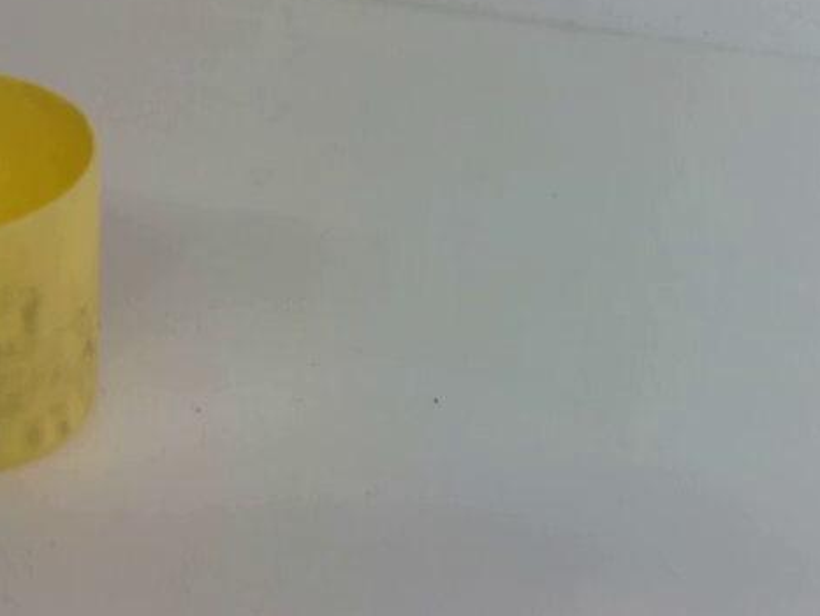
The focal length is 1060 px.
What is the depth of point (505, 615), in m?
0.277
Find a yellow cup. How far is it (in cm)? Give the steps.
Pixel: (39, 141)
Edge pixels: (41, 88), (41, 454)
Size in pixels = 454 - 88 = 366 px
True size ≈ 9.6 cm
Depth = focal length · true size / size in pixels = 1060 · 9.6 / 366 = 27.8 cm
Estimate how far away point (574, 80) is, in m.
0.508
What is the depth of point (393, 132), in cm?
44.7
